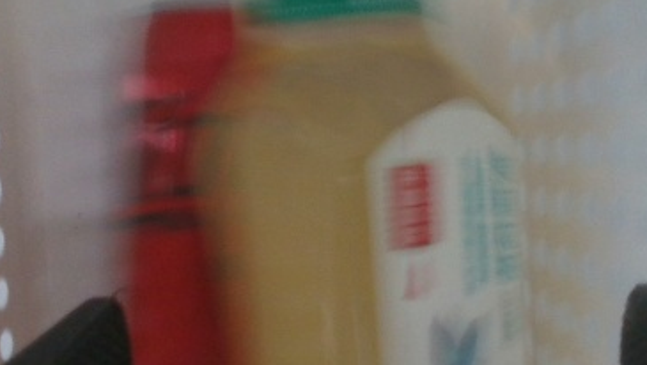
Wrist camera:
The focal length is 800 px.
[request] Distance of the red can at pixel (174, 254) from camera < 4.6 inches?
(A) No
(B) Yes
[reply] A
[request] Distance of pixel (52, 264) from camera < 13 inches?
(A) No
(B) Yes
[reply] B
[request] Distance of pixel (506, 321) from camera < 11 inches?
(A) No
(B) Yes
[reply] B
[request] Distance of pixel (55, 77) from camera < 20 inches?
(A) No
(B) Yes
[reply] B
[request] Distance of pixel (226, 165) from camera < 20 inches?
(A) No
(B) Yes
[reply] B
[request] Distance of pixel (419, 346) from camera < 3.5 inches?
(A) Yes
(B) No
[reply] B
